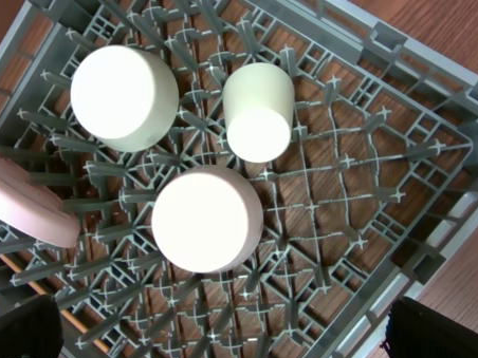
- Which way is the small white cup near (x=124, y=85) from the fingertips, left or right, and how far (meters)? Reply in plain English.
- Maybe 0.105 meters to the left.
- Estimate the straight-line distance from the gripper tips to the grey lattice plastic dish rack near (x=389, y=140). Answer in meters. Reply in plain English.
- Around 0.351 meters to the grey lattice plastic dish rack.
- wrist view, how much up or down to line the jaws with the small white cup near (x=124, y=85) (meters)? Reply in plain English.
- It's 0.022 meters up.
- What's the forward offset of the small white cup near (x=124, y=85) from the fingertips along the tool axis (meters)? Reply in plain English.
- 0.295 meters along the approach axis.
